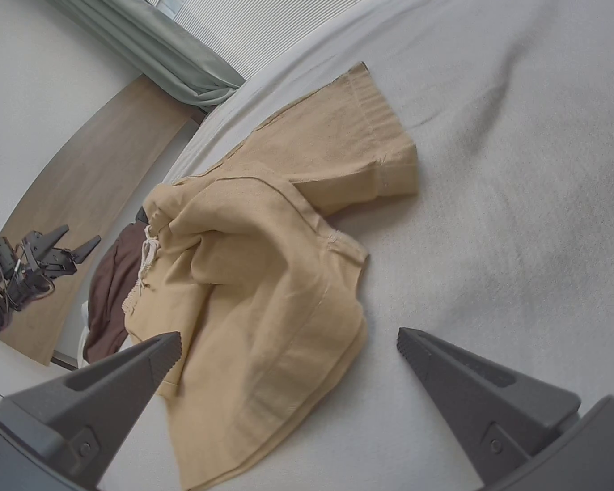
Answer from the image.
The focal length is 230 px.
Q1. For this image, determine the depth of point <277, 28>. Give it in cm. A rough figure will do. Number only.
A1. 83

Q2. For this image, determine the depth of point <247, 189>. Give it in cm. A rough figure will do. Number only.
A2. 12

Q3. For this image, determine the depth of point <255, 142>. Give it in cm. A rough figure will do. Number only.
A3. 29

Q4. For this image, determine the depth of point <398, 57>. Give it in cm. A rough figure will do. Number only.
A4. 19

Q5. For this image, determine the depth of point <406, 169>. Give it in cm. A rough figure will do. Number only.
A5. 11

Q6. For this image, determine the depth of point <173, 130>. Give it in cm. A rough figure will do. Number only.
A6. 102

